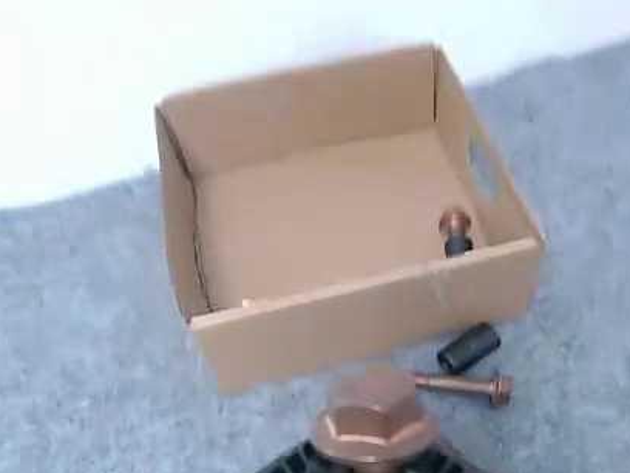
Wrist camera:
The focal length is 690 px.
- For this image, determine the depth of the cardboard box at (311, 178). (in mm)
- 489 millimetres
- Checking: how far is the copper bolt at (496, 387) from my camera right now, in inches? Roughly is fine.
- 15 inches
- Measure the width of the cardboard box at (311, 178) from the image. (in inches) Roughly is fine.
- 8 inches
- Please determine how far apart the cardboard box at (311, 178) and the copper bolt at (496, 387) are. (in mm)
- 211 millimetres
